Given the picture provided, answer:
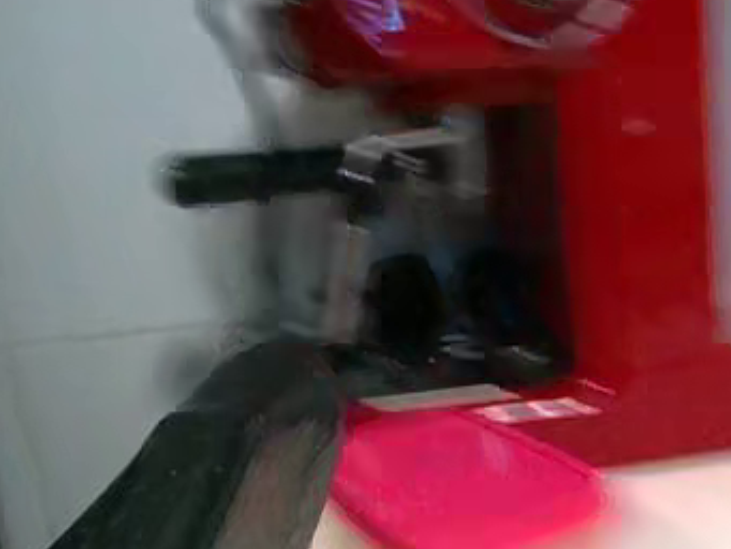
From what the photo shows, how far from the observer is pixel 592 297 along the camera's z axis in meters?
0.39

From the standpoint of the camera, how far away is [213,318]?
0.64 meters

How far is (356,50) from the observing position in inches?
14.90

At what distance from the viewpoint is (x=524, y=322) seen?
0.46 meters

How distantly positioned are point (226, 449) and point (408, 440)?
21.1cm

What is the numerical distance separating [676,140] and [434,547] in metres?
0.24

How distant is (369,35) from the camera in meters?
0.37

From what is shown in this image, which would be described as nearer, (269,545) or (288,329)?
(269,545)

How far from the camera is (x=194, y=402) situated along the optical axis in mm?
83

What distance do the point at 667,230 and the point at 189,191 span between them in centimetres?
25.2

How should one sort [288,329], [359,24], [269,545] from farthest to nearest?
[288,329]
[359,24]
[269,545]

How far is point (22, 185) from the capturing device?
634mm

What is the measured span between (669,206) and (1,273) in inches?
18.62

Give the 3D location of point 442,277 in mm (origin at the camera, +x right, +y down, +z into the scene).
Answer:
(52, 2, 581)

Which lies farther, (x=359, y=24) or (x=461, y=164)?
(x=461, y=164)

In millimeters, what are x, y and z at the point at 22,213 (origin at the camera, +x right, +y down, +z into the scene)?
(-235, -42, 637)

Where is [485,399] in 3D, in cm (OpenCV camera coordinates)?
(5.7, 6.0, 40.3)

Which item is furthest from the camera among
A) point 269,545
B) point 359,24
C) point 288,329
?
point 288,329

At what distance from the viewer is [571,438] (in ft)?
1.30

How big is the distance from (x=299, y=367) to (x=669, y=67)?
1.067 feet

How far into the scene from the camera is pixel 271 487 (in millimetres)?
77

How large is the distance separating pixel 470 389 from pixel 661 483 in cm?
10.0
